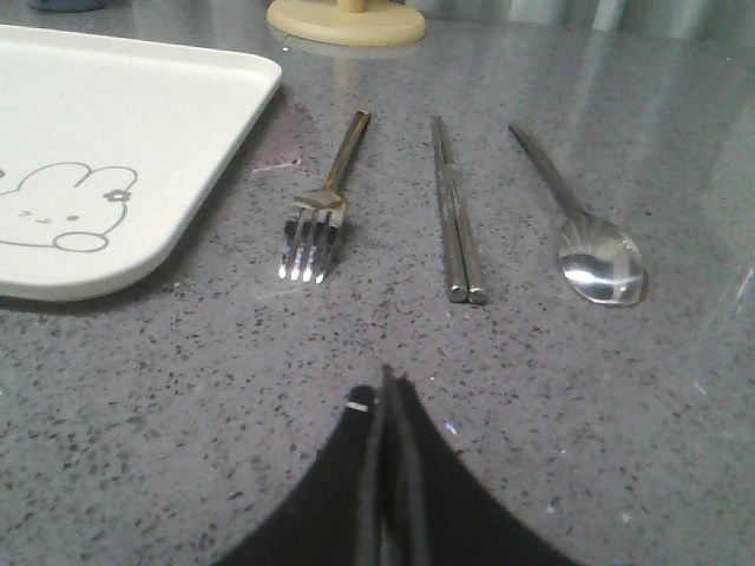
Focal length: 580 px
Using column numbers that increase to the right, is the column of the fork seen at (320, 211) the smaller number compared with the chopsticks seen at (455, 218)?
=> Yes
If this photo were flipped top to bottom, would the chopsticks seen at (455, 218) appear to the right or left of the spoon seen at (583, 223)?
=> Left
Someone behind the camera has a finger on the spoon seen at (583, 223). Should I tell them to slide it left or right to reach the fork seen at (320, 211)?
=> Left
